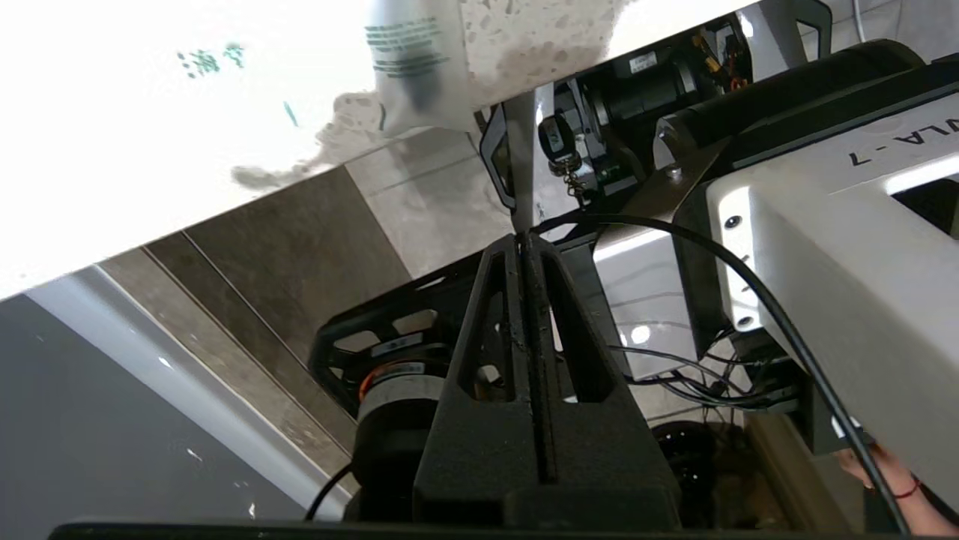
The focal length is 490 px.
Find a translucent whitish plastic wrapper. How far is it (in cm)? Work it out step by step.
Pixel: (414, 28)
Edges: (374, 70), (466, 60)
Span in the image = √((466 - 374)² + (70 - 60)²) = 93 px
True span ≈ 3.3 cm
Depth = focal length · true span / span in the image = 490 · 3.3 / 93 = 17.4 cm
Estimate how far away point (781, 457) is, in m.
1.415
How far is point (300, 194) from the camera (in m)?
0.823
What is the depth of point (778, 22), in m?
0.619
